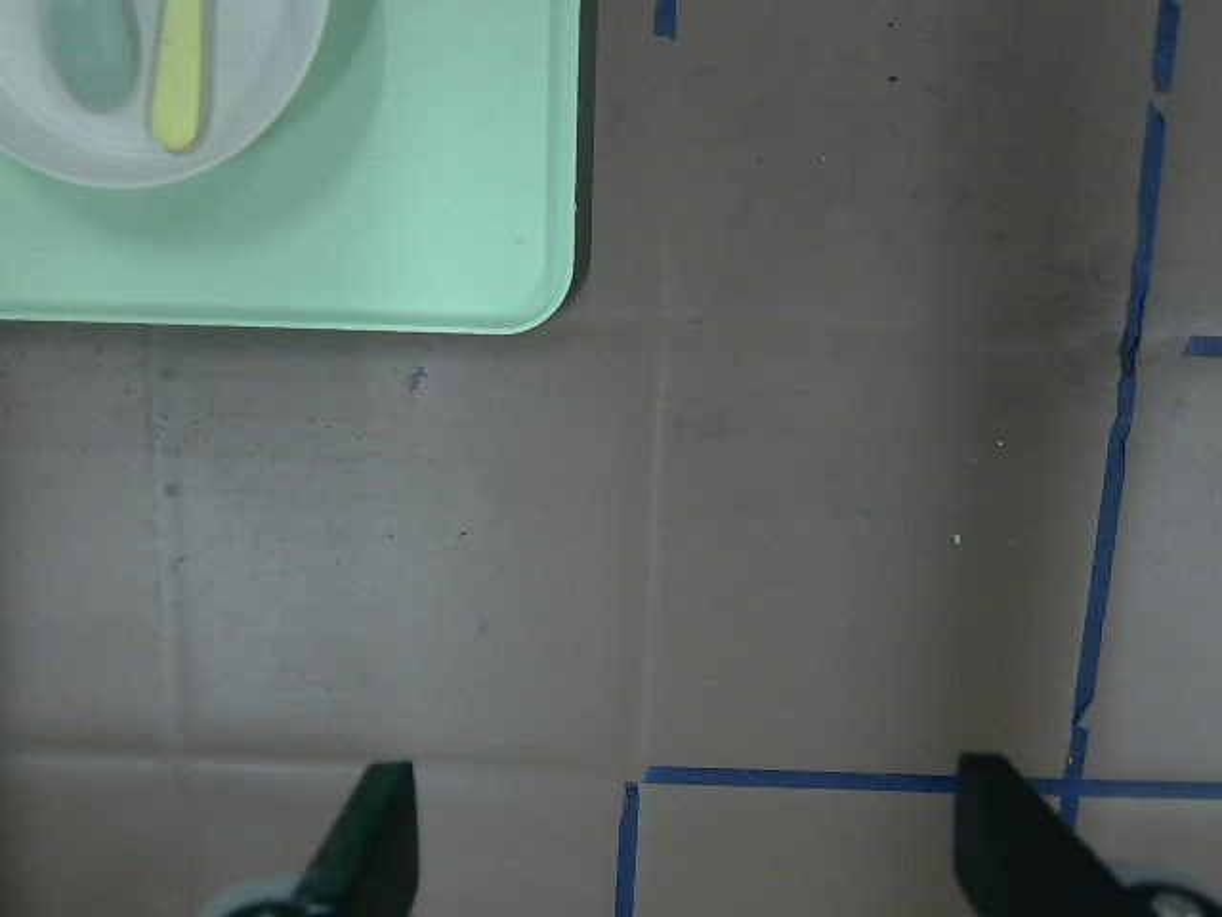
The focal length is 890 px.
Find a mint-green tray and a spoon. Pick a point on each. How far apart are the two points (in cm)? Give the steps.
Mint-green tray: pixel (405, 201), depth ≈ 42.3 cm
Spoon: pixel (90, 29), depth ≈ 40.9 cm
Gap across the image ≈ 16.3 cm
Depth gap = 42.3 − 40.9 = 1.4 cm
Distance = √(gap across the image² + depth gap²) = √(16.3² + 1.4²) = 16.4 cm
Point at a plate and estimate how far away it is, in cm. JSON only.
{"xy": [260, 39], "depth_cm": 41.0}
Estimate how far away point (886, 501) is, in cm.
44.8
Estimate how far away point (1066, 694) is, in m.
0.465
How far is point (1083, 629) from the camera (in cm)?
45.9
